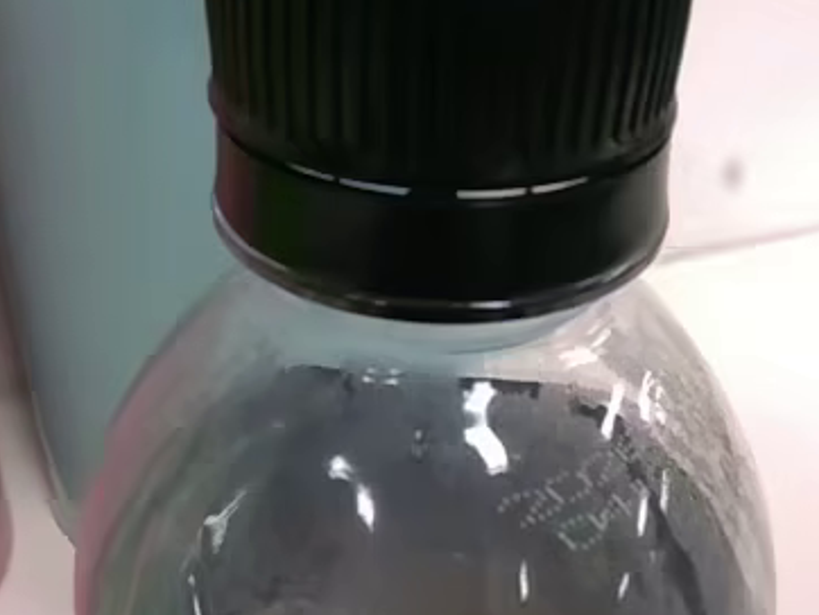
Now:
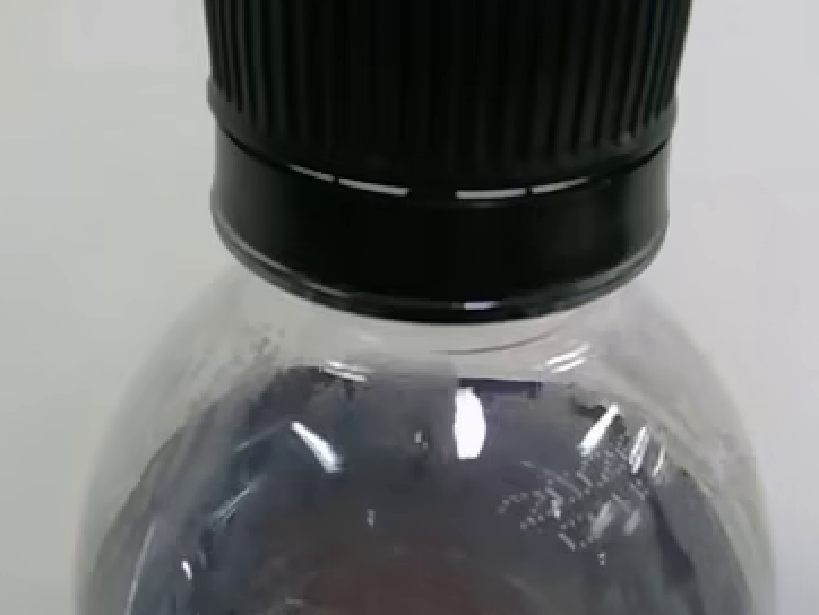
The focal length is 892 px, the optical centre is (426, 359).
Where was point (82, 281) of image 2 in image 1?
out of view
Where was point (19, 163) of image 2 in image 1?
out of view
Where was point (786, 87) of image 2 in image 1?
out of view
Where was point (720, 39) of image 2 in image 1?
out of view
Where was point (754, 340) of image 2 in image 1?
out of view
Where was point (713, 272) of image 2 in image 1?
out of view
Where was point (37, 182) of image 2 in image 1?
out of view
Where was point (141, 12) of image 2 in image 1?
out of view
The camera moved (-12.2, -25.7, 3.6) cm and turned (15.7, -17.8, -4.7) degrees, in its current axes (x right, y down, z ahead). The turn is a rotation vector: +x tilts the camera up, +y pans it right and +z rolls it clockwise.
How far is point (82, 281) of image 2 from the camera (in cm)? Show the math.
Match in image 1: out of view, so can't triangulate
Estimated depth ≈ 21.6 cm
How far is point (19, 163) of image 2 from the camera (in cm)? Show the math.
Match in image 1: out of view, so can't triangulate
Estimated depth ≈ 20.7 cm
